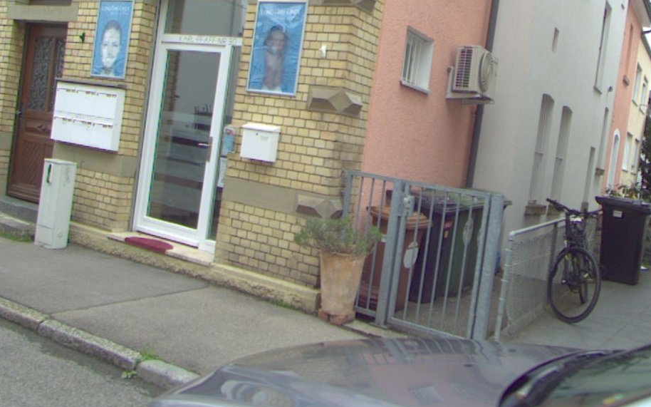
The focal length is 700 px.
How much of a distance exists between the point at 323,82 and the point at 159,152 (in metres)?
2.66

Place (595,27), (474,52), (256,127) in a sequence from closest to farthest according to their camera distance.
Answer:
(256,127)
(474,52)
(595,27)

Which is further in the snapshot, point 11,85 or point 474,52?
point 11,85

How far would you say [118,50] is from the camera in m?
8.03

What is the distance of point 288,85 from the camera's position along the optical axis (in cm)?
659

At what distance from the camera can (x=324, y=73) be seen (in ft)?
20.9

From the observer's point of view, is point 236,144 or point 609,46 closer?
point 236,144

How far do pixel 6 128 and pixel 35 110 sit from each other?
51 cm

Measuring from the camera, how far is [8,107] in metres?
9.45

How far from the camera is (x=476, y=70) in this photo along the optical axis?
26.5 ft

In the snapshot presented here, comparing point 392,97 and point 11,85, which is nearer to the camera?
point 392,97

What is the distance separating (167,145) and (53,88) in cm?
157

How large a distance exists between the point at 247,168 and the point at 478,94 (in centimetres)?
300

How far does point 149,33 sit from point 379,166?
10.0ft

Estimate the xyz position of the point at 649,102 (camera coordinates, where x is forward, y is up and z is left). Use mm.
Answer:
(32624, 4655, -15636)

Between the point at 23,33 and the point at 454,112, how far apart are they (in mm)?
5721

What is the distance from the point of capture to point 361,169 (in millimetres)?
6704

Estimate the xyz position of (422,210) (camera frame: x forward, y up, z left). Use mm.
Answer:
(7033, -69, -985)

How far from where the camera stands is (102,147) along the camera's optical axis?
8.04 m

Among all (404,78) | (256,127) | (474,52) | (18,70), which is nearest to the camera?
(256,127)

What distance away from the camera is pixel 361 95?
6.49 meters

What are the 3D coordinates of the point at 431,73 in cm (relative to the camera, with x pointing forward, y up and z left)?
(785, 142, -122)

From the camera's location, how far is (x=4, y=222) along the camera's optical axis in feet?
28.5
